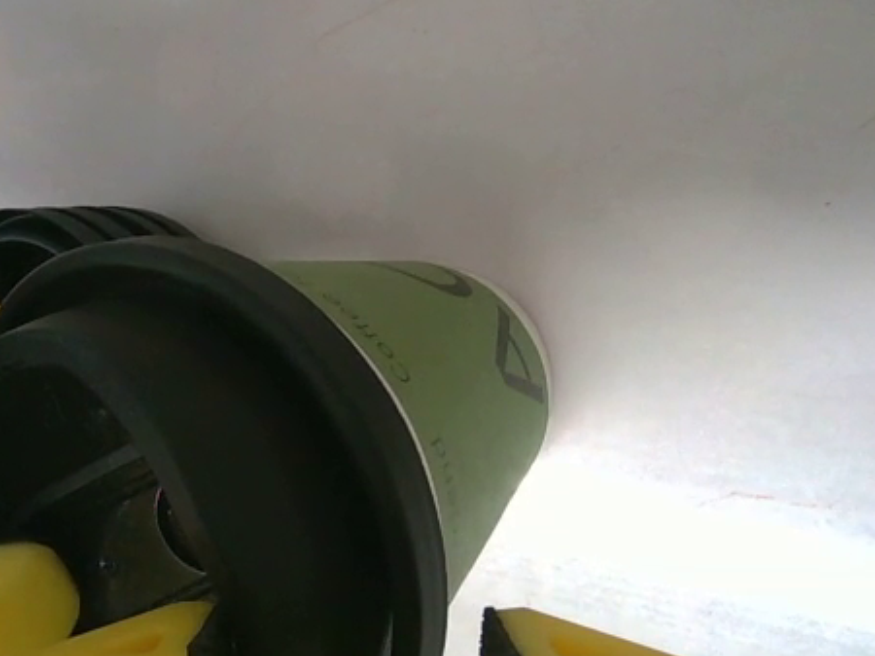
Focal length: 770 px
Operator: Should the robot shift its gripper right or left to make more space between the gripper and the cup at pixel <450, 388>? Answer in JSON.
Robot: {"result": "left"}
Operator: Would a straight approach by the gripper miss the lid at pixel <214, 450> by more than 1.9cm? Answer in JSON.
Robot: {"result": true}
